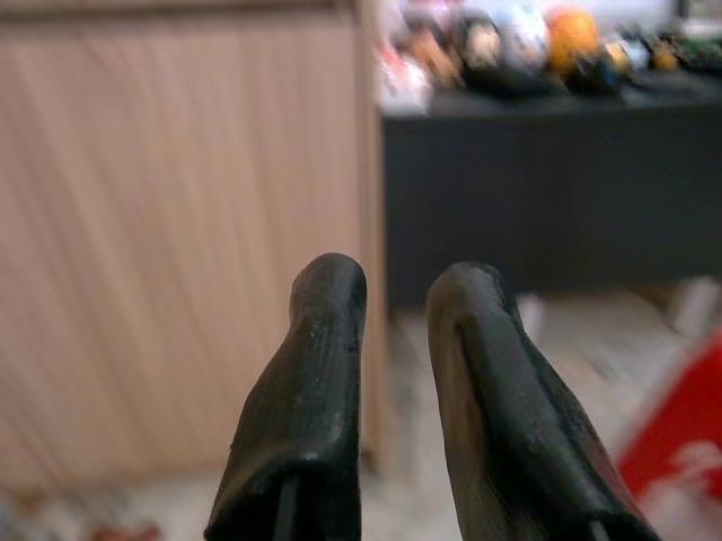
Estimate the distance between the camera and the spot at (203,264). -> 50.8 centimetres
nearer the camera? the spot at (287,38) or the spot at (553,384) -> the spot at (553,384)
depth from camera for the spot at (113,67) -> 39.0 centimetres
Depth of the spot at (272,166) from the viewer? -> 45.7 centimetres
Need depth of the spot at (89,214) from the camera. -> 45.9 centimetres
